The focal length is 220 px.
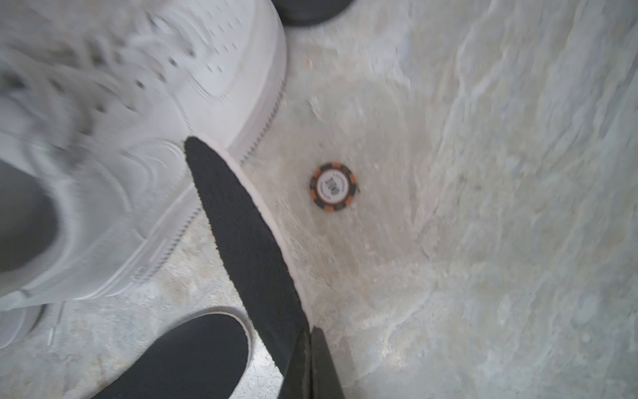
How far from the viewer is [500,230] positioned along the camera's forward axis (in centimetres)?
17.6

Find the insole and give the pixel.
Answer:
[242, 234]

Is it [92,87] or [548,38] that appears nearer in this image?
[92,87]

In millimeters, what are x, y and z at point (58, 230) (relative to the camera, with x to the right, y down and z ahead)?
(-131, 9, 117)

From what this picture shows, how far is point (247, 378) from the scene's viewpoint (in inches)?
7.53

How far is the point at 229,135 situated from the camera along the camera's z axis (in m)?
0.176

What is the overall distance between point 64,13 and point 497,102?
0.974ft

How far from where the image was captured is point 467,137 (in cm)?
18.5

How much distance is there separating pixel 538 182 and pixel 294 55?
0.748ft

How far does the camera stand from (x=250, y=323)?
196 millimetres

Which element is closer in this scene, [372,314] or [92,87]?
[92,87]

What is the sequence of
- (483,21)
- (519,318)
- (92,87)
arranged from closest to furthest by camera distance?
(92,87) < (519,318) < (483,21)

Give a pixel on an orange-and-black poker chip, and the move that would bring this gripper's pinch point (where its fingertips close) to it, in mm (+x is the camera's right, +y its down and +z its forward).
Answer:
[333,186], offset (21, -70, 98)

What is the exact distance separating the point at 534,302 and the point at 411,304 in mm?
89

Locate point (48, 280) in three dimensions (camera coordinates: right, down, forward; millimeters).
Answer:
(-151, 37, 130)

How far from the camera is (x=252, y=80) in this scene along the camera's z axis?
0.174 m

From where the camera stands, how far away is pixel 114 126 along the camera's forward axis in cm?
12.2

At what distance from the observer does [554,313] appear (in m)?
0.167

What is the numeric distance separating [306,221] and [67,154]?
5.82 inches
